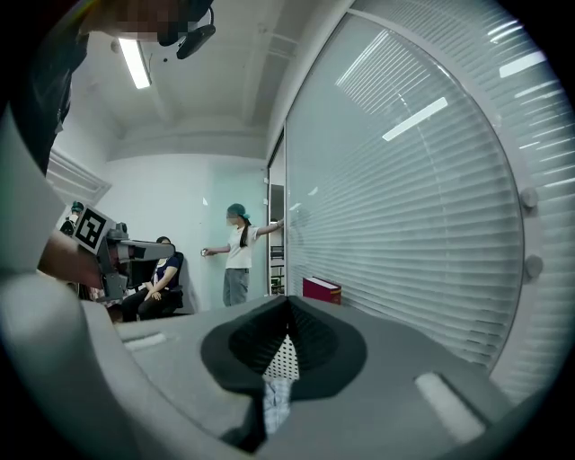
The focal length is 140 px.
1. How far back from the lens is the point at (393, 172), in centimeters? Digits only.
30.6
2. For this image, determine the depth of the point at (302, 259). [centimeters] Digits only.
84.2
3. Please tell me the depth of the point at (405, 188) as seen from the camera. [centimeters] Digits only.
27.8
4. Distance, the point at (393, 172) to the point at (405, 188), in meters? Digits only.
0.059
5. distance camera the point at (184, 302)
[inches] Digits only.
59.8
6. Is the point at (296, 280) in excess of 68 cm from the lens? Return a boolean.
true
